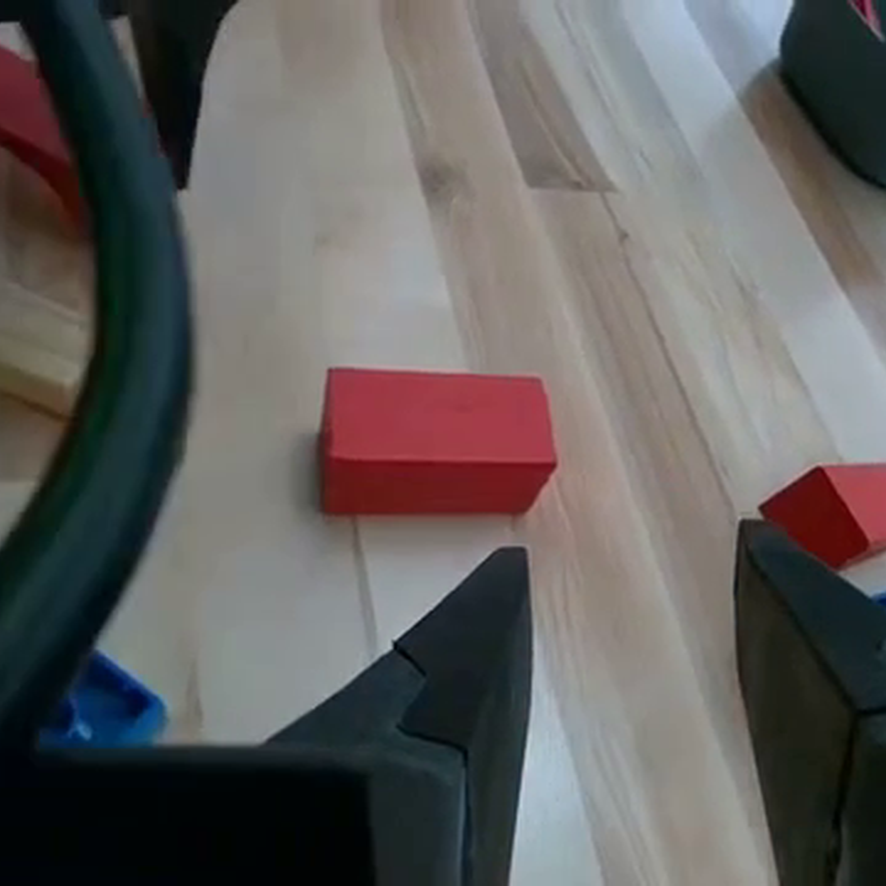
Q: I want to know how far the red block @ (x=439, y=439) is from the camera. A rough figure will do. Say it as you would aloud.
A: Eight inches.
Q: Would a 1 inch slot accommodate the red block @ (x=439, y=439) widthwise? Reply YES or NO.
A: NO.
